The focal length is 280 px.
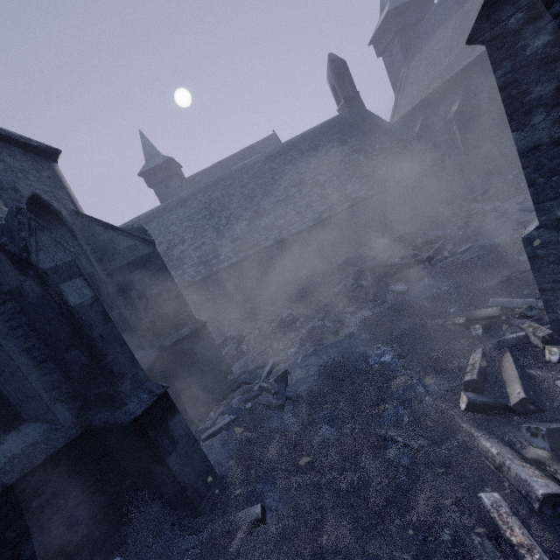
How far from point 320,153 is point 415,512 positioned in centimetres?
2034

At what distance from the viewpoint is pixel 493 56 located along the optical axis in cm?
321

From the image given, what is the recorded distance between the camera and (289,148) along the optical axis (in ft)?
70.1

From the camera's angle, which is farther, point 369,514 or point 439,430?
point 439,430

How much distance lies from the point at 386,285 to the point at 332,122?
16.6 metres

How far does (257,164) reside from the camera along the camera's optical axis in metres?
21.5

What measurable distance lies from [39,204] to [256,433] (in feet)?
20.9

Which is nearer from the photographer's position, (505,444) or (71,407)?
(505,444)

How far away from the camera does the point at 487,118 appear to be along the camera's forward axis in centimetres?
1700

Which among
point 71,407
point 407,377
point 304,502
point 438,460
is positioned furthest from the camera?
point 407,377

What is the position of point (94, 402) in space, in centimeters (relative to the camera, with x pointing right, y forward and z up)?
(-294, 443, -194)

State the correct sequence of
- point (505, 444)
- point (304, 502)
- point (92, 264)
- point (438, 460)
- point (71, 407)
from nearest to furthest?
point (505, 444)
point (438, 460)
point (304, 502)
point (71, 407)
point (92, 264)

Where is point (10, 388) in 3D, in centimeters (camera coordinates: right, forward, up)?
(-412, 427, -166)

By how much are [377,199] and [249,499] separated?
1608cm

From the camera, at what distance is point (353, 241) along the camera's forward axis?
17.1 meters

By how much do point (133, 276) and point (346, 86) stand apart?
21.9m

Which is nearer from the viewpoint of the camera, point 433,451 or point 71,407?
point 433,451

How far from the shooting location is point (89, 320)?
160 inches

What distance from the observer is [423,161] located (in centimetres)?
1620

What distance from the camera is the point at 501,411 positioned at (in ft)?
12.1

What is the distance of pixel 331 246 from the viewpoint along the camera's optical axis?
17.1 metres

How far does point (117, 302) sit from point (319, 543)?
5.95m

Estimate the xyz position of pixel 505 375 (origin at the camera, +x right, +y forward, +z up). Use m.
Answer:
(3.33, 4.14, -1.42)
